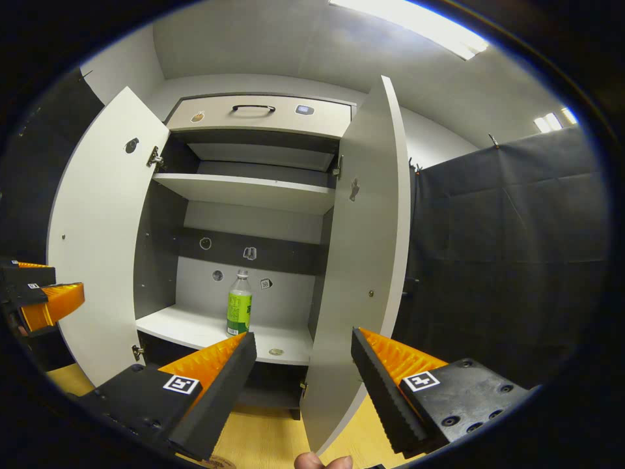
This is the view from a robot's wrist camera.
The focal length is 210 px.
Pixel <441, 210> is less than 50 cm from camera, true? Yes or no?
no

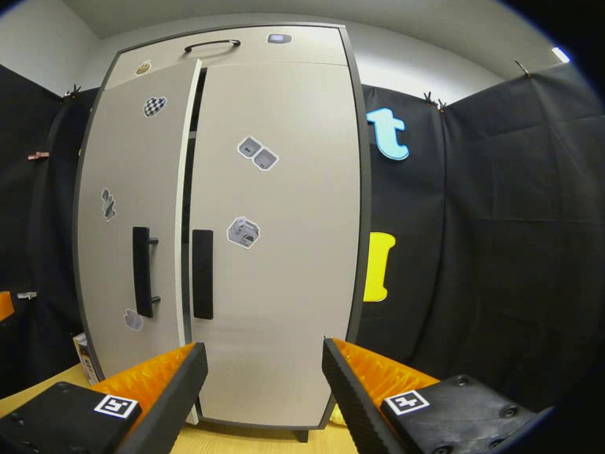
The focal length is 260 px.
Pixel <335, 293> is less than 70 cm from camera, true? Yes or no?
yes

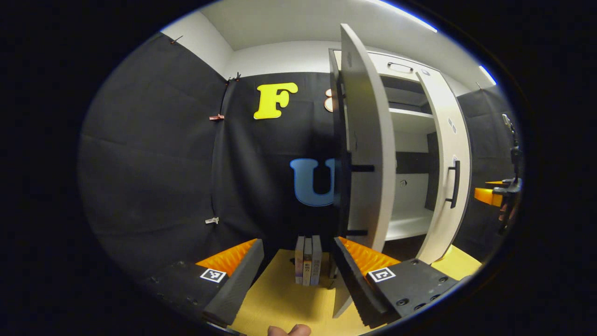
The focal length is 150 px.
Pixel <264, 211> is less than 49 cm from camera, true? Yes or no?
no

